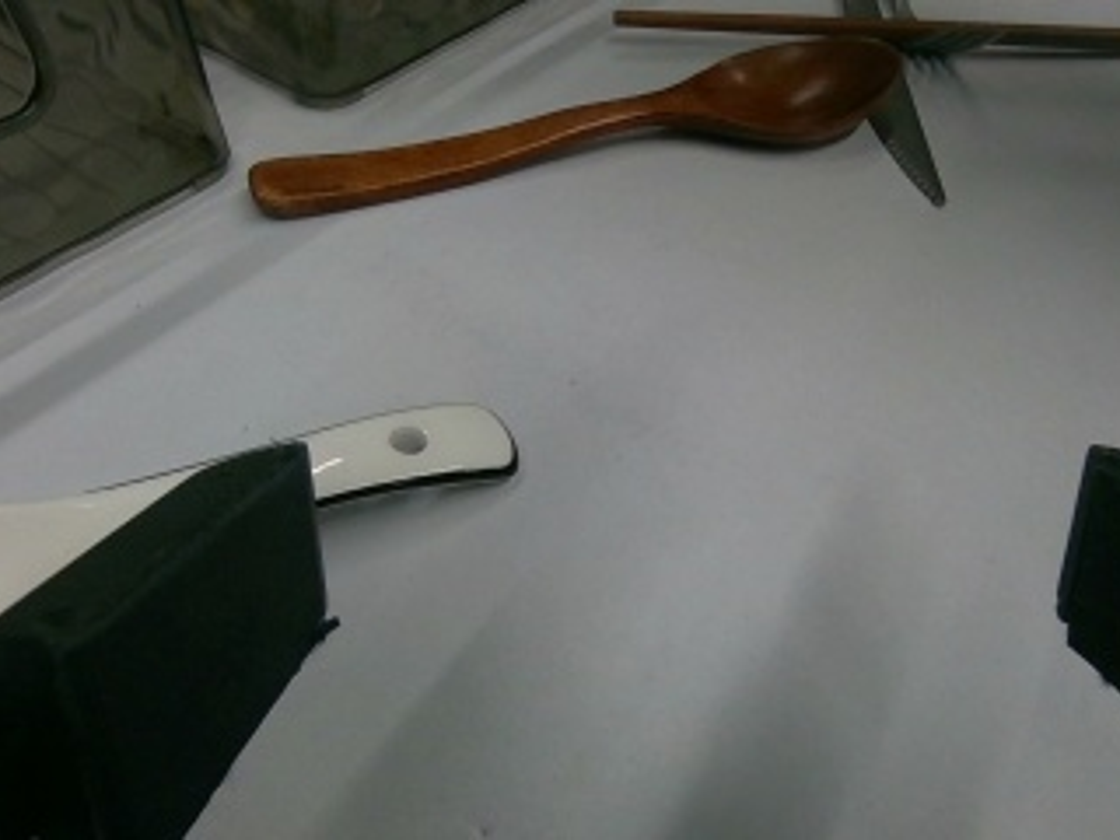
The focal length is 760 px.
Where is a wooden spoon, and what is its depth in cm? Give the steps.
Position in the image: (789, 96)
Edge pixels: (254, 170), (892, 81)
Size in the image = sqrt((892 - 254)^2 + (170 - 81)^2) = 644 px
Actual size: about 17.3 cm
Depth = focal length * actual size / size in the image = 760 * 17.3 / 644 = 20.4 cm
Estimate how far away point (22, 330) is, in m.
0.148
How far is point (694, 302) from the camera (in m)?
0.177
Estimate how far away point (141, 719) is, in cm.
5.7
